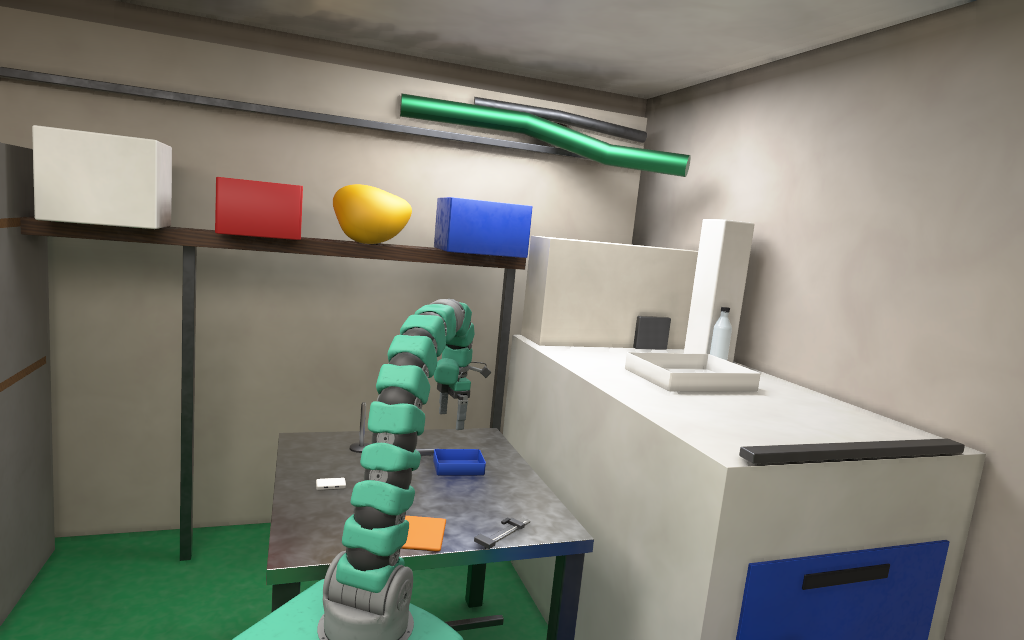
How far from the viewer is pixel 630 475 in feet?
7.03

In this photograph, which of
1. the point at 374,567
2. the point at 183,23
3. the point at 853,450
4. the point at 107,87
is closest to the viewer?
the point at 374,567

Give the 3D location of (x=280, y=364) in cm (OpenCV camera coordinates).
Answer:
(-125.0, 24.0, 327.7)

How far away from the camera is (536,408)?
9.807 ft

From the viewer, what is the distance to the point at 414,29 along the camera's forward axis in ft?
10.04

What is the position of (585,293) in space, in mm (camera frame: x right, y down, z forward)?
(382, -138, 3149)

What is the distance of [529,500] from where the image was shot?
2094 millimetres

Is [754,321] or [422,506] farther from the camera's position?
[754,321]

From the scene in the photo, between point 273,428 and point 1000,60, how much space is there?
11.582 ft

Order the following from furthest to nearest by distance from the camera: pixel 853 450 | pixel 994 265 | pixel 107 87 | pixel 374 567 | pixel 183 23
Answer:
pixel 183 23, pixel 107 87, pixel 994 265, pixel 853 450, pixel 374 567

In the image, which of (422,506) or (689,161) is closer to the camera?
(422,506)

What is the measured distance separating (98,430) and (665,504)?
2.80 meters

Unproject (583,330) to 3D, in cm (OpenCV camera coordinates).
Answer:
(37.5, 5.5, 318.4)

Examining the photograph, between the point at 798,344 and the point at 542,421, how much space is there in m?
1.24

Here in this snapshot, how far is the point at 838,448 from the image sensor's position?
1800mm

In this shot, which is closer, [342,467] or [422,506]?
[422,506]

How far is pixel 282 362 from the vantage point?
3.28m

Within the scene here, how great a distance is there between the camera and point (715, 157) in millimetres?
3405

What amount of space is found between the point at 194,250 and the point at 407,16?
1.47 m

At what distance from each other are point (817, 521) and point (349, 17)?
2.93 meters

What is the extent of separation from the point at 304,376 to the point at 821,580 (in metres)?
2.60

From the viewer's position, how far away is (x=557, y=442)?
8.986 ft

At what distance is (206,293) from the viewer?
10.158ft
